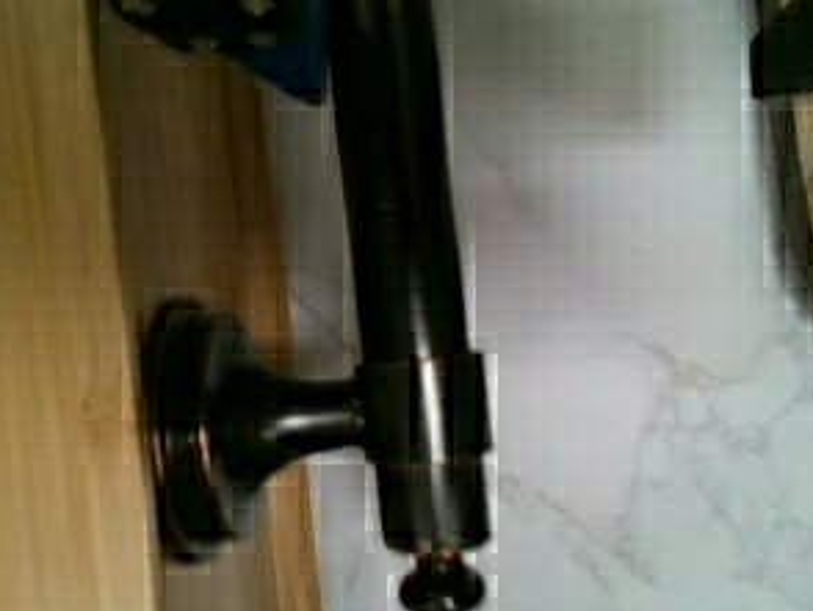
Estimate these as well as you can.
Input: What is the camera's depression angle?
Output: ~86°
